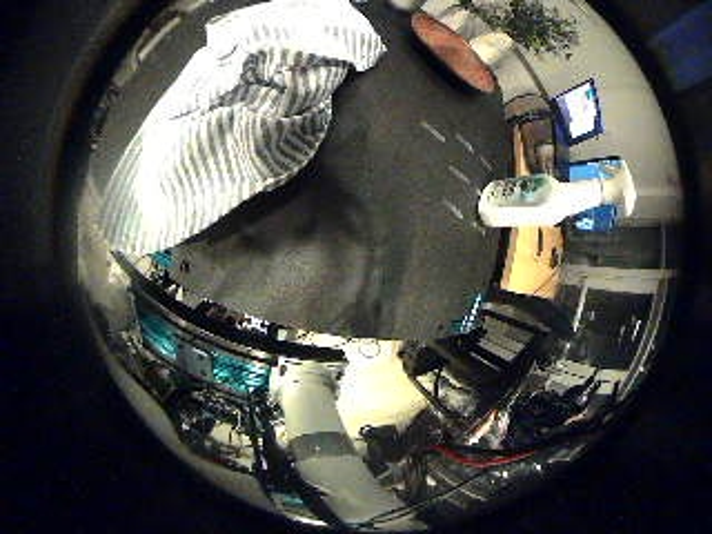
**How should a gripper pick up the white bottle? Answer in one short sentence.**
Grip it gently around the body, keeping clear of its top and holding it upright so nothing spills.

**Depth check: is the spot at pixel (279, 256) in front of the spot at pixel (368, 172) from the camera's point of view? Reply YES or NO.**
YES

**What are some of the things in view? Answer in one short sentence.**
There is a striped cloth, a white bottle, a reddish round object, a leafy plant, lit screens and some cables.

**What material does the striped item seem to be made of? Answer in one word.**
Fabric

